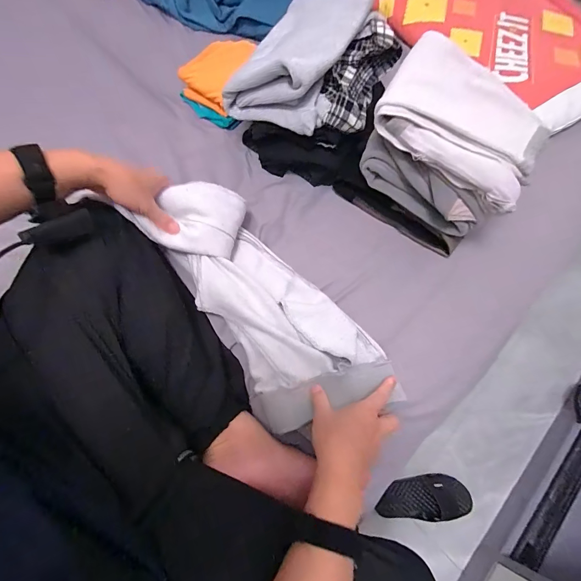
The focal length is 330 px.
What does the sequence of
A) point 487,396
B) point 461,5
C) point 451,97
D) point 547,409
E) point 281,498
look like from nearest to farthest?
point 281,498
point 451,97
point 461,5
point 547,409
point 487,396

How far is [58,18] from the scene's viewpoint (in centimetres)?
85.6

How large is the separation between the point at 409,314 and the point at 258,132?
40.1cm

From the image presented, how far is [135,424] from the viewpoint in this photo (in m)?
0.385

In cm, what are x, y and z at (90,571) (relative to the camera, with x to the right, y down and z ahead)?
(-17.3, 24.3, 28.2)

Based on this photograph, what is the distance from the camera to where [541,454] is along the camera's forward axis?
0.871 metres

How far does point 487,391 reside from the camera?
1.053 m

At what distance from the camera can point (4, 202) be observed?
1.107 ft

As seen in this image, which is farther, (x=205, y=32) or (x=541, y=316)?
(x=541, y=316)

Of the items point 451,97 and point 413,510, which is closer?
point 451,97

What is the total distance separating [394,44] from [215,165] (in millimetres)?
368

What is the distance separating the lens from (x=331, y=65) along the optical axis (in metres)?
0.494

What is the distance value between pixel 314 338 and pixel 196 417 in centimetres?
18.6

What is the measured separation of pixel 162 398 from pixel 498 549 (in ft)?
2.802

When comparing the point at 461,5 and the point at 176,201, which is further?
the point at 461,5

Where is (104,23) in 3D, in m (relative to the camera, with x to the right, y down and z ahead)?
(-0.488, -0.697, 0.854)

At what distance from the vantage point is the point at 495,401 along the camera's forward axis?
102.1 centimetres

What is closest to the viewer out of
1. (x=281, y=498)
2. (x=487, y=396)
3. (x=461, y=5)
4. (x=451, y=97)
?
(x=281, y=498)

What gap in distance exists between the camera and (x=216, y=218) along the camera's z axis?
0.503 m

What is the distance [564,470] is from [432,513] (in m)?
0.351

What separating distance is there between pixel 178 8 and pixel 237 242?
0.663 metres

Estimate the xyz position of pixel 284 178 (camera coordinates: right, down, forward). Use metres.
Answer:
(-0.012, -0.213, 0.621)

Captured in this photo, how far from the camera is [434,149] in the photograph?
444mm
